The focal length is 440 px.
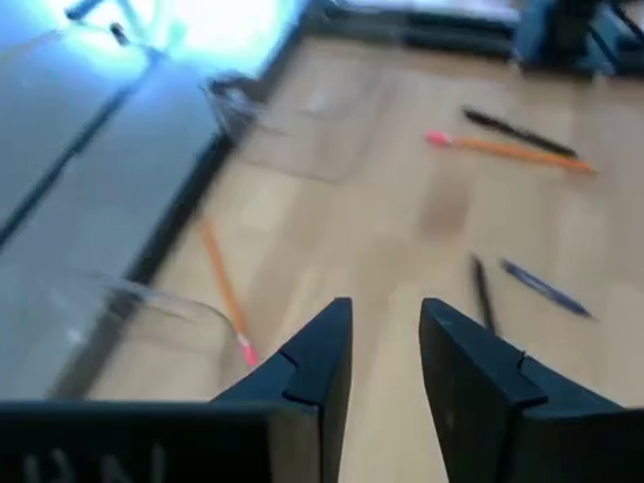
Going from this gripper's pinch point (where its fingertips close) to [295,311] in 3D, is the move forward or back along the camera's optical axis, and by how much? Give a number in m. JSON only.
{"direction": "forward", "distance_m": 0.315}

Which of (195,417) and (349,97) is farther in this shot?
(349,97)

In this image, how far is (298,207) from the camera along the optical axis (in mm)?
492

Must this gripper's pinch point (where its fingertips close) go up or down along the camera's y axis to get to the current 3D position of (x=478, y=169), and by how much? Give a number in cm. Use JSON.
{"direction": "up", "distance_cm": 10.3}

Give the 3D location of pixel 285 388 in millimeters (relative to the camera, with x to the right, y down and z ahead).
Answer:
(-5, 21, 64)

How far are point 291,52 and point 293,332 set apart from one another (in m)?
0.43

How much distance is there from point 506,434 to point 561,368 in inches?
14.17

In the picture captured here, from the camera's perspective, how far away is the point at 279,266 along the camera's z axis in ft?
1.49

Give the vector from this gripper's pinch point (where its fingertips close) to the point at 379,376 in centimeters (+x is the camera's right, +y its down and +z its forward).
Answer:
(3.4, 9.9, 27.1)

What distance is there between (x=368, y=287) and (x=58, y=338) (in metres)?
0.31

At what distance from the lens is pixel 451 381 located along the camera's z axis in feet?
0.27

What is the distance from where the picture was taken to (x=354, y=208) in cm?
48.1

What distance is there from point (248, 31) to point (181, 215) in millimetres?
333

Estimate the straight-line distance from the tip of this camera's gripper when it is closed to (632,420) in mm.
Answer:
75

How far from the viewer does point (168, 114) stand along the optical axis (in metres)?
0.62

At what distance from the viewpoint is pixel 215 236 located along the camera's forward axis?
484 mm

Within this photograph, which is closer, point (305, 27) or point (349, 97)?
point (349, 97)

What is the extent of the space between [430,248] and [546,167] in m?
0.18

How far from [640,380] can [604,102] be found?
353mm

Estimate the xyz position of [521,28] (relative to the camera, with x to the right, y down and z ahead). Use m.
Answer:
(0.274, -0.292, 0.578)

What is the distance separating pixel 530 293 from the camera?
0.40 m

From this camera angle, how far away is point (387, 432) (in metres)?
0.35

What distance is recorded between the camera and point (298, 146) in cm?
54.3

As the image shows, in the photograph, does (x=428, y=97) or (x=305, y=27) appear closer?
(x=428, y=97)

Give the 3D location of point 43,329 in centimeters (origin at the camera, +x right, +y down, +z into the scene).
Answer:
(-28.1, 8.9, 45.4)

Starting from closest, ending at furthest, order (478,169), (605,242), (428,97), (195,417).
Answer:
(195,417) < (605,242) < (478,169) < (428,97)

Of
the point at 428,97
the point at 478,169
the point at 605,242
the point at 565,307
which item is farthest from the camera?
the point at 428,97
